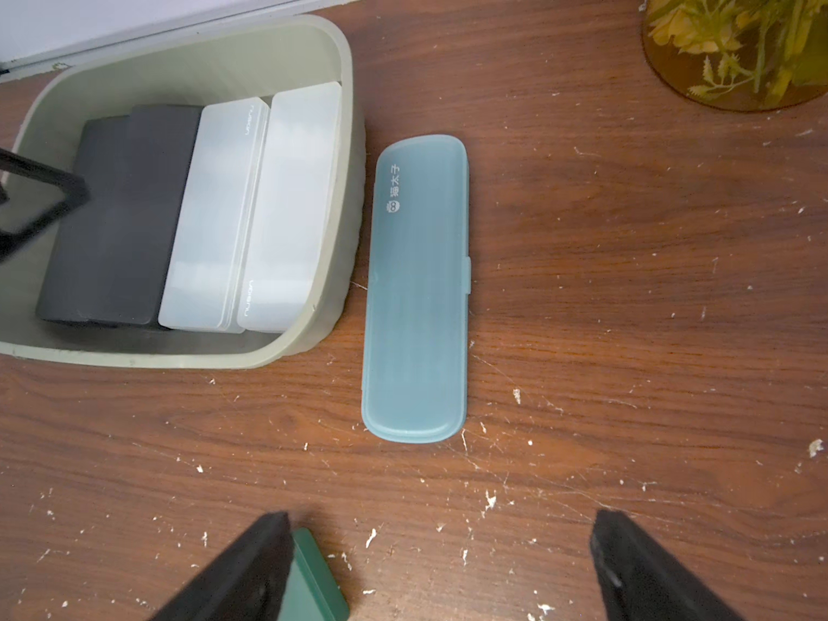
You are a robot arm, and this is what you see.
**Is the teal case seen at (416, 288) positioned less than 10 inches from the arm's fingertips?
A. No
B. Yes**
B

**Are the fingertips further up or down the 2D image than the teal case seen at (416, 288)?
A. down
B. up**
A

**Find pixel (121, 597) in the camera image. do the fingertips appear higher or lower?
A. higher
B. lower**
A

